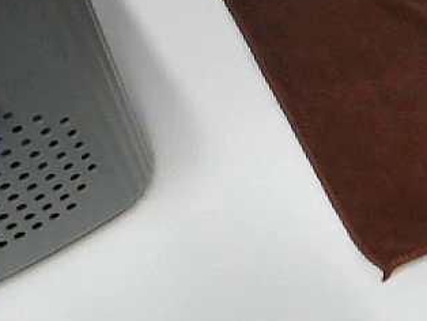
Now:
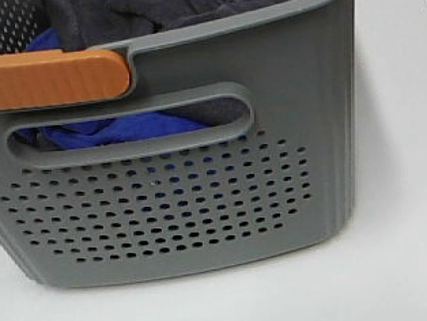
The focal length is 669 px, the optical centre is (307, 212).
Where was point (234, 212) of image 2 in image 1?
[13, 208]
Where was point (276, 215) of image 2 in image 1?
[64, 196]
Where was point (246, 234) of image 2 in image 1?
[37, 226]
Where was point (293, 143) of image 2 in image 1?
[51, 116]
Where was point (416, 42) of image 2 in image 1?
out of view
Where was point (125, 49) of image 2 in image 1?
out of view
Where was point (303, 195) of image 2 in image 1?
[87, 166]
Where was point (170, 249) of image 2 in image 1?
out of view
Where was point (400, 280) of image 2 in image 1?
[220, 224]
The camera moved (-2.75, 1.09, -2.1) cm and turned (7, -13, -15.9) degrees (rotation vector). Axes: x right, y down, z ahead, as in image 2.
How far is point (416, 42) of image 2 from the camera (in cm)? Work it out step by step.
Match in image 1: out of view, so can't triangulate
Depth ≈ 59.1 cm
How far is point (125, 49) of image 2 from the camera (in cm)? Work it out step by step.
Match in image 1: out of view, so can't triangulate
Depth ≈ 29.4 cm
